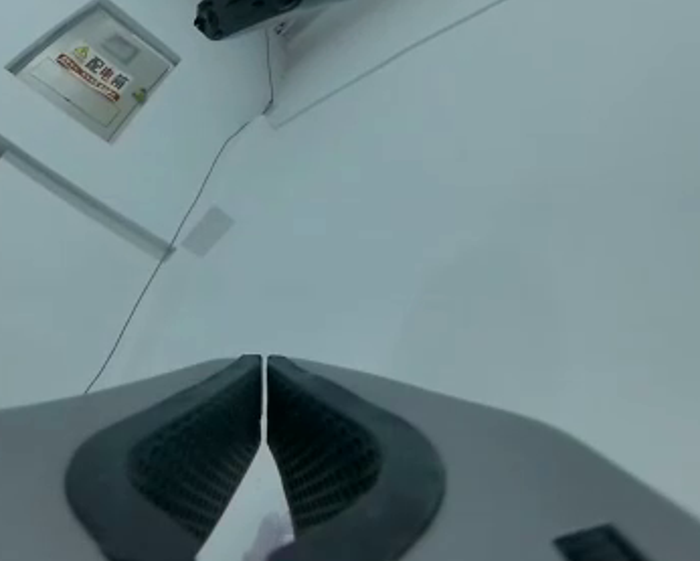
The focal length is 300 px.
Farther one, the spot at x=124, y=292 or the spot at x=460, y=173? the spot at x=124, y=292
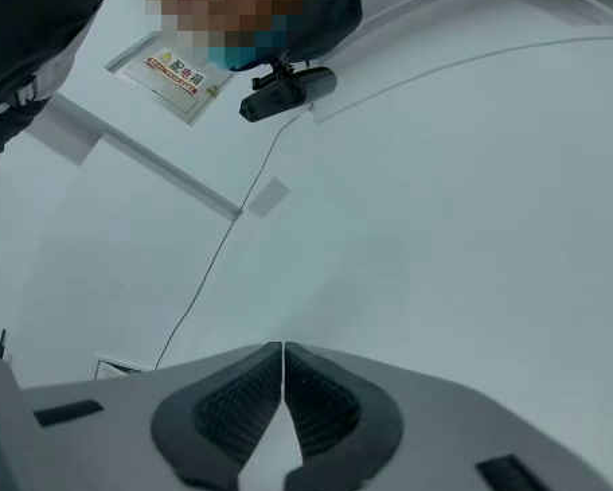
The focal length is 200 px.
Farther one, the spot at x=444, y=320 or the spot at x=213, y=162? the spot at x=213, y=162
